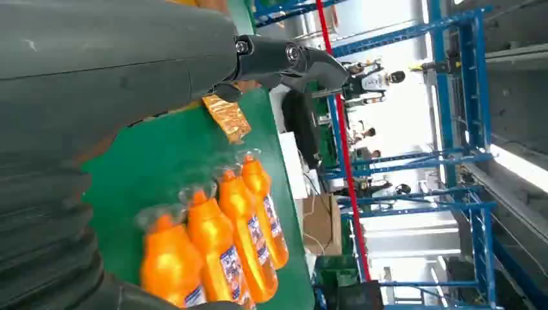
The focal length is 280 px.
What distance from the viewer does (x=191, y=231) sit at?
1.379ft

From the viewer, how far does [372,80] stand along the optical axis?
356.4cm

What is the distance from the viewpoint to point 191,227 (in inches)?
16.61
